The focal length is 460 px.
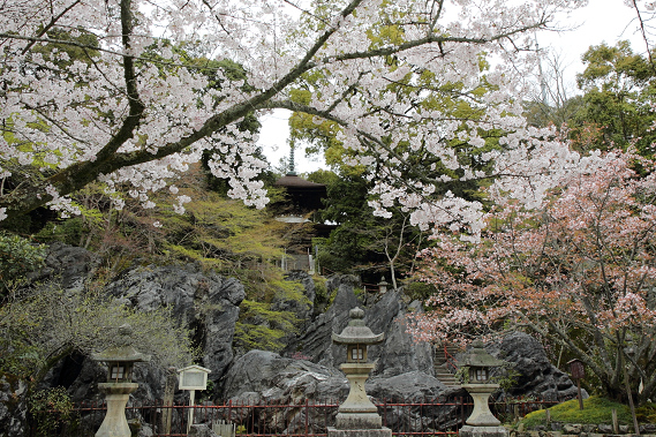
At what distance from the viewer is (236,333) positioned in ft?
46.5

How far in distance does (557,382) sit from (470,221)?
7.44 m

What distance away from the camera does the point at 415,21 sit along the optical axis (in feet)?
13.7

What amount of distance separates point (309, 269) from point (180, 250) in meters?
8.52

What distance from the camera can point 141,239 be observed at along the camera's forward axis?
536 inches

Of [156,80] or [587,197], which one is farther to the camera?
[587,197]

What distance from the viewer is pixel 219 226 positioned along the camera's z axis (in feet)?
47.5

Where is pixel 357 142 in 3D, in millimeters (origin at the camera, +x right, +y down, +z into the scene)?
(340, -850, 5045)

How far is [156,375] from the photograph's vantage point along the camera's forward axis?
995 centimetres

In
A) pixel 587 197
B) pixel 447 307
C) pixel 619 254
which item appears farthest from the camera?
pixel 447 307

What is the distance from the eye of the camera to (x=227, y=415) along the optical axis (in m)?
10.8

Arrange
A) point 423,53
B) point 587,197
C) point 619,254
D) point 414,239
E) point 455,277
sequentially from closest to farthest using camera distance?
point 423,53 < point 587,197 < point 619,254 < point 455,277 < point 414,239

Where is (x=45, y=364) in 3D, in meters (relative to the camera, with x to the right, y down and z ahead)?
(-4.41, 2.28, 7.58)

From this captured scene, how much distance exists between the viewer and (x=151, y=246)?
13.2m

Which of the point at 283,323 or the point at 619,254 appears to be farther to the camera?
the point at 283,323

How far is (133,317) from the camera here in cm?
867

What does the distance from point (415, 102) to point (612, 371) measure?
17.7 feet

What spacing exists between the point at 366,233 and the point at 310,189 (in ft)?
28.5

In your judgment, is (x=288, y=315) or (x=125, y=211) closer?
(x=125, y=211)

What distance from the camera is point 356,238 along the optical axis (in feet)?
58.6

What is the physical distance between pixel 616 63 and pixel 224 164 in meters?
16.1

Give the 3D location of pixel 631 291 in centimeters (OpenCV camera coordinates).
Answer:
(469, 112, 688)

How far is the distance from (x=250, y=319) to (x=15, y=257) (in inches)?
282
